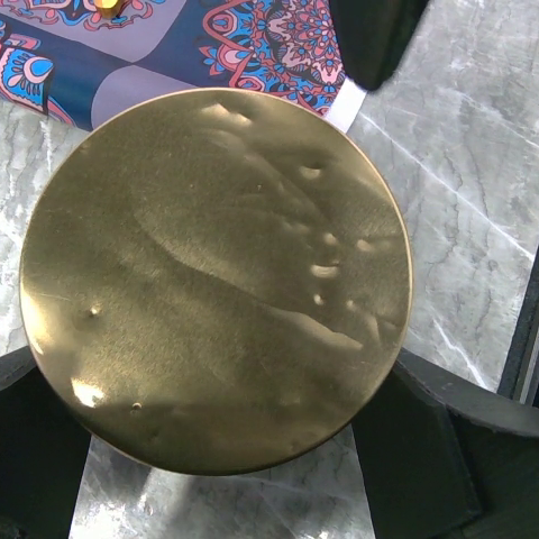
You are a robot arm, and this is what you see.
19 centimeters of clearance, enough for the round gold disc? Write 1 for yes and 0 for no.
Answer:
1
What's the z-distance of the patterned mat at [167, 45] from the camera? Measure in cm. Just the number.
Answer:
17.7
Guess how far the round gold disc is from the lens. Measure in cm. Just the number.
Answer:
8.7
